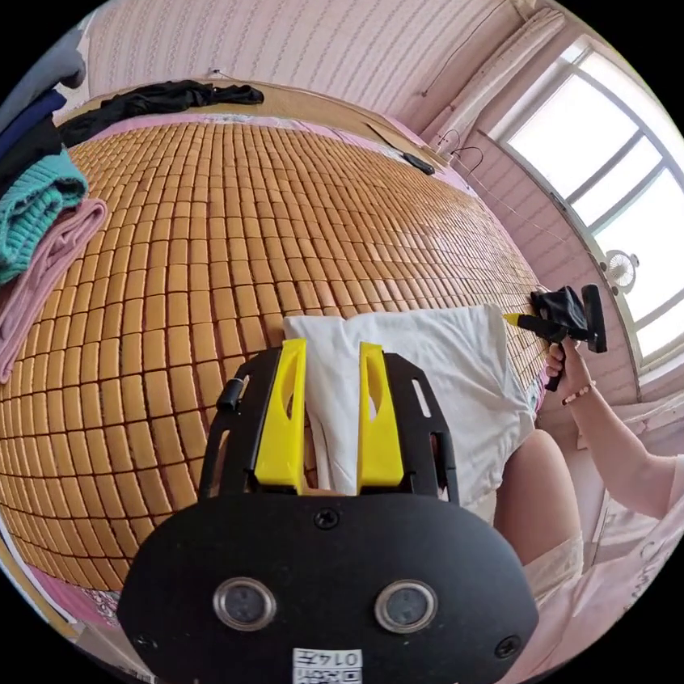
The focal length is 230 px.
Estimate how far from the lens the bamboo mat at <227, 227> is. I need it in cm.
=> 27.5cm
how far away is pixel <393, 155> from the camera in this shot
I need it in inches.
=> 29.4in
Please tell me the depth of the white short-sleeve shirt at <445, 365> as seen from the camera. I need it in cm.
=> 34.0cm
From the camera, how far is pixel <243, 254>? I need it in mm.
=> 270mm
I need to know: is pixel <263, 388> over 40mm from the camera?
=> Yes
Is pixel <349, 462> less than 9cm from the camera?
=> No
